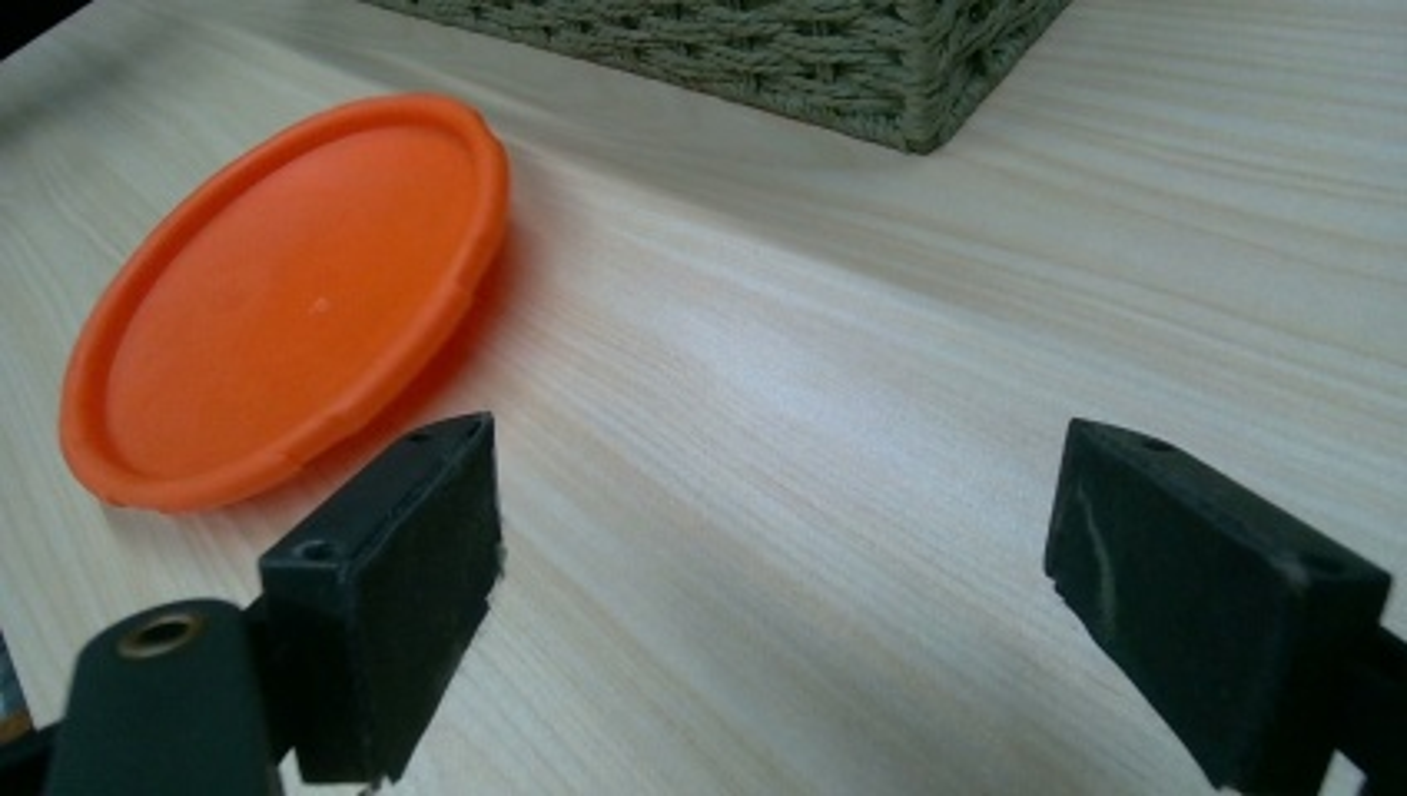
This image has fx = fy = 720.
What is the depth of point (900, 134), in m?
0.191
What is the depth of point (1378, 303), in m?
0.137
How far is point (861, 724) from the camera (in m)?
0.124
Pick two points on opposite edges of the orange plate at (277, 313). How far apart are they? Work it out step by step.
Actual span ≈ 14.5 cm
Edges: (95, 493), (475, 113)
Span in the image = √((475 - 95)² + (493 - 113)²) = 537 px
